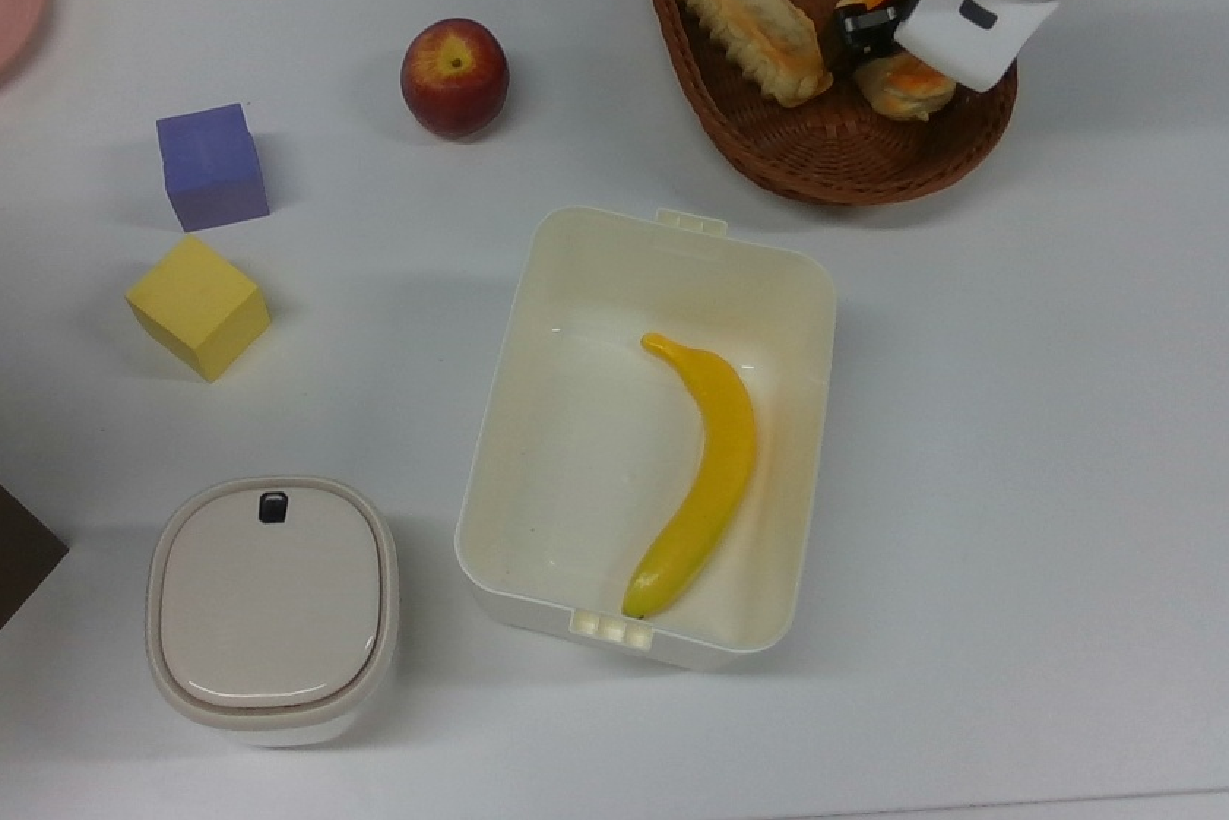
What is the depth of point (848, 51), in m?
0.872
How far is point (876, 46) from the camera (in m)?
0.892
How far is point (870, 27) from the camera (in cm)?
85.6
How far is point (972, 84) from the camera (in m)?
0.758
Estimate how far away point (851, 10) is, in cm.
85.5
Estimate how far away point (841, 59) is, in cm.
89.0
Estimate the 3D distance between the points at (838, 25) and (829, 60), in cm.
3.7
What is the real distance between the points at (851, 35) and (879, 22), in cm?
2.1
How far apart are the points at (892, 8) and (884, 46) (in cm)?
4.8
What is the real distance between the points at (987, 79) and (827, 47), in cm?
16.8
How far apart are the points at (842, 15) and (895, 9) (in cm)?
3.3
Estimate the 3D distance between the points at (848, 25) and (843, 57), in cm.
3.6
